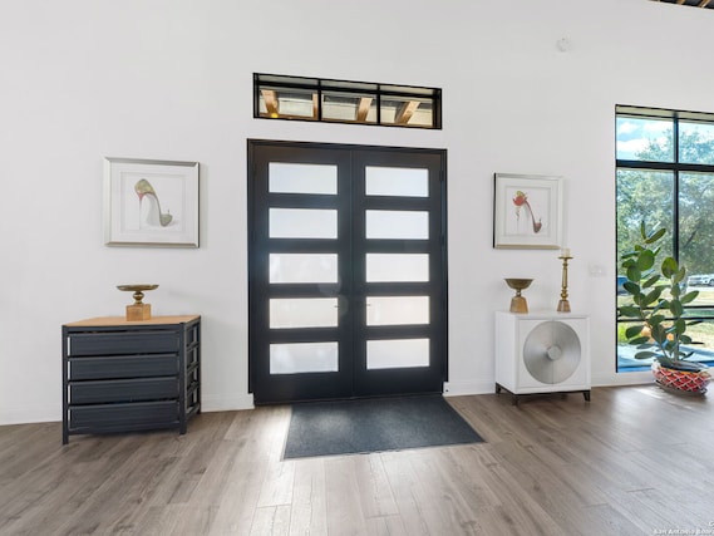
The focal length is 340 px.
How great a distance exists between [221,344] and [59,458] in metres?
1.19

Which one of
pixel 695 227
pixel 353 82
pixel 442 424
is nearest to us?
pixel 442 424

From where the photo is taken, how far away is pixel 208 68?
2.90m

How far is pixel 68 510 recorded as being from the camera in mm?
1686

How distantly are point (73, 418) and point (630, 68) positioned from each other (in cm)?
581

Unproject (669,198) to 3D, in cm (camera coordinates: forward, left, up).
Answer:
(376, -348, 77)

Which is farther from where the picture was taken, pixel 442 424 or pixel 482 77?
pixel 482 77

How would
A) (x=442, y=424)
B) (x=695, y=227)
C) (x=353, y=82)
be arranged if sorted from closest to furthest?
1. (x=442, y=424)
2. (x=353, y=82)
3. (x=695, y=227)

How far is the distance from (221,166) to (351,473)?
2546 millimetres

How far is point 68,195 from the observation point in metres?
2.75

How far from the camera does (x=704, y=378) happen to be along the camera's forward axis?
315cm

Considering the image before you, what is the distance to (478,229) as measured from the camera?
329cm

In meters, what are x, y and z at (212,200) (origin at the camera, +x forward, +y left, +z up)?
(2.94, 1.24, 0.58)

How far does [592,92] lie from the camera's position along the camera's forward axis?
136 inches

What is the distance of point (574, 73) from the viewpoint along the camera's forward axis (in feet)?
11.2

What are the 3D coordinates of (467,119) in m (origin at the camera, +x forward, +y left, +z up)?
(3.25, -1.06, 1.41)

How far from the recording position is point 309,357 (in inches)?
122

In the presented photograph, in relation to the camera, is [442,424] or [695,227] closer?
[442,424]

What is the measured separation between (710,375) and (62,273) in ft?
19.9

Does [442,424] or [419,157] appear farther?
[419,157]

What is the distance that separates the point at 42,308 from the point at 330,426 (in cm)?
246

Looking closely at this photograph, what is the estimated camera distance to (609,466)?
2017 mm

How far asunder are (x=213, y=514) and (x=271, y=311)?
1.61 m
